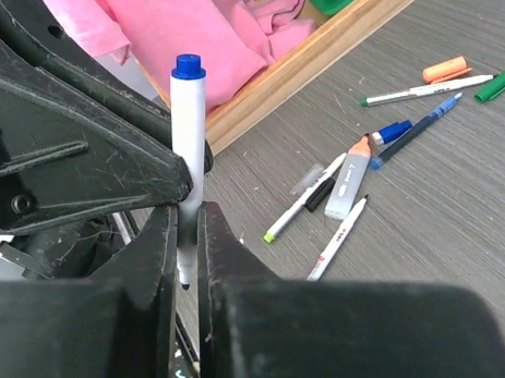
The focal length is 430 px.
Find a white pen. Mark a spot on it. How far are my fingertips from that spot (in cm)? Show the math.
Where the fingertips would meet: at (188, 209), depth ≈ 14.9 cm
White pen: at (329, 170), depth ≈ 45.9 cm
Forward = object depth - fingertip depth = 45.9 - 14.9 = 31.0 cm
Right of the fingertips ≈ 14.7 cm
Down from the fingertips ≈ -0.5 cm
Straight-line distance = sqrt(forward^2 + right^2 + down^2) = sqrt(31.0^2 + 14.7^2 + (-0.5)^2) = 34.3 cm
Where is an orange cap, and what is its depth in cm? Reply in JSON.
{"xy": [452, 69], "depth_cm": 44.5}
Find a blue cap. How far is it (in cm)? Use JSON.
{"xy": [190, 71], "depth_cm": 11.6}
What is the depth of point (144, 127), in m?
0.140
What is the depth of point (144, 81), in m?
0.712
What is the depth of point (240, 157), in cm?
54.1
